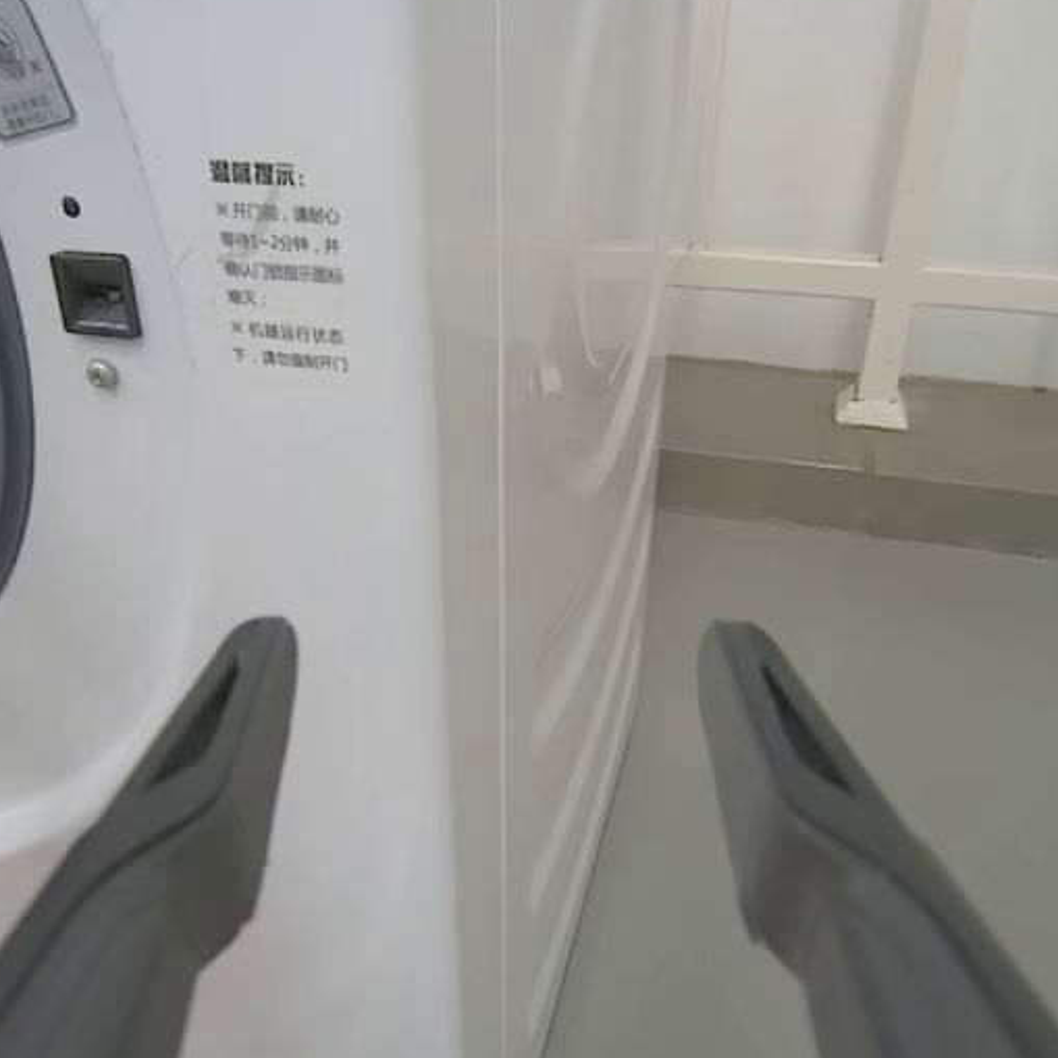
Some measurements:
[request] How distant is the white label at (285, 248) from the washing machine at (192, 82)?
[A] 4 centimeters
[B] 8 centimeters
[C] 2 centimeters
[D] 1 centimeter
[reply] [A]
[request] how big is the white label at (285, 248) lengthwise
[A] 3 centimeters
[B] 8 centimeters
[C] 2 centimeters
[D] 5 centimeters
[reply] [D]
